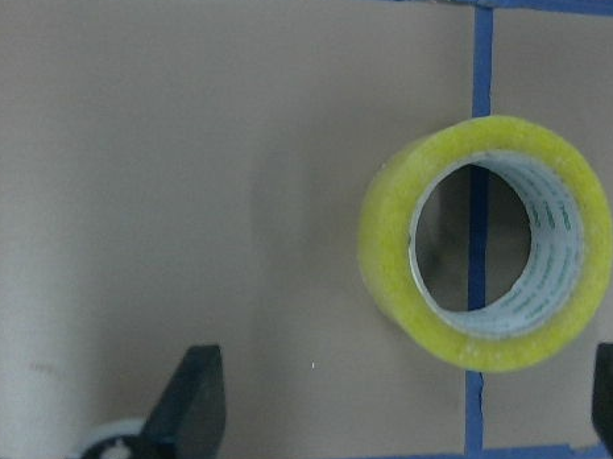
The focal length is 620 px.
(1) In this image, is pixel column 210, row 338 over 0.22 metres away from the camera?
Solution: yes
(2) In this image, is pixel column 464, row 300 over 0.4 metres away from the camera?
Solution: no
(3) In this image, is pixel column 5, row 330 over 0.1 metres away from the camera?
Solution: yes
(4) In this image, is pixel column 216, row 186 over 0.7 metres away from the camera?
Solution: no
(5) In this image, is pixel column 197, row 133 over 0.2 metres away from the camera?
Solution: yes
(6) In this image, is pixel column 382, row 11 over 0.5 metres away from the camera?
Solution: no
